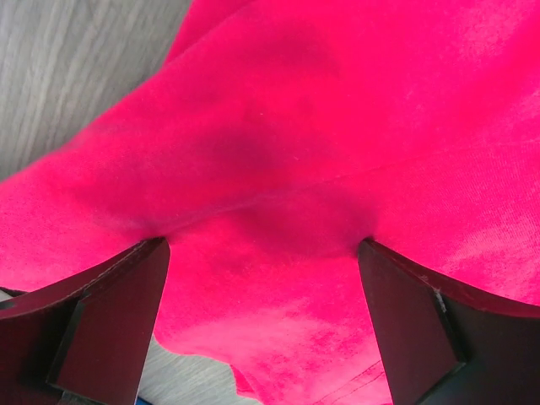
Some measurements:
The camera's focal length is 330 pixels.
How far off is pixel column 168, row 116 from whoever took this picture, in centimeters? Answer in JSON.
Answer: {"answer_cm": 11.5}
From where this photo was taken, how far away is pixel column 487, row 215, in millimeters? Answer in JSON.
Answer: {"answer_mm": 128}
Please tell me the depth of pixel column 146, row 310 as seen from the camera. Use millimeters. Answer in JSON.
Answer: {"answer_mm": 121}
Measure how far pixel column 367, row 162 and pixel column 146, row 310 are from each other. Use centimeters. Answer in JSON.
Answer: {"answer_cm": 9.8}
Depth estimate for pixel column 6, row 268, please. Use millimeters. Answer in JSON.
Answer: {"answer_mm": 147}
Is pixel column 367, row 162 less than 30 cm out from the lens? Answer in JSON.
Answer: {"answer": true}
